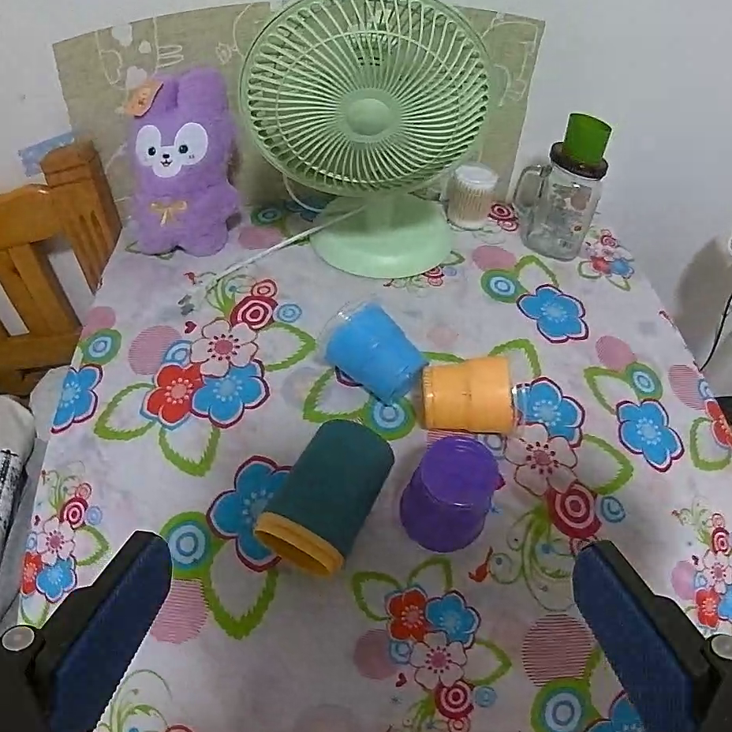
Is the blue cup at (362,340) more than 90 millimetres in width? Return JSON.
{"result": false}
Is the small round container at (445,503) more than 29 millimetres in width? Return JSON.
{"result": true}
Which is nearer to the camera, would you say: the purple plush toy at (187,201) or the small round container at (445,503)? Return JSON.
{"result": "small round container"}
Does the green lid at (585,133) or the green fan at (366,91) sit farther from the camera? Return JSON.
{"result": "green lid"}
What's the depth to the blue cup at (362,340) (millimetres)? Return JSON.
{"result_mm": 412}
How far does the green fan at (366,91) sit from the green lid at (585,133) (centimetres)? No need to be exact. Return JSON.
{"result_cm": 29}
